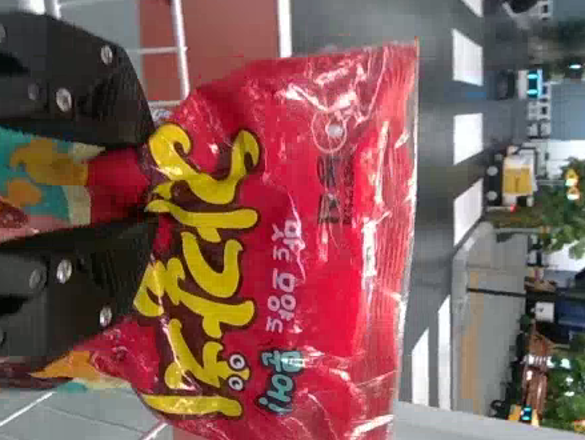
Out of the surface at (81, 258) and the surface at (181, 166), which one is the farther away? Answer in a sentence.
The surface at (181, 166), it's more distant.
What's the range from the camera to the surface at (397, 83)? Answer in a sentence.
The depth is 0.183 m.
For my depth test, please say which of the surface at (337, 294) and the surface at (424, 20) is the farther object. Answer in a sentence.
The surface at (424, 20) lies farther out.
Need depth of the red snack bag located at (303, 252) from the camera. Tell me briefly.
Somewhere near 0.185 m.
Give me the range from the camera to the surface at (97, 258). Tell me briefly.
0.149 m from the camera.
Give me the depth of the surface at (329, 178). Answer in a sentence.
I'd say 0.180 m.
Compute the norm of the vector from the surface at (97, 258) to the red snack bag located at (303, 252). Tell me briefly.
About 0.067 m, straight-line.
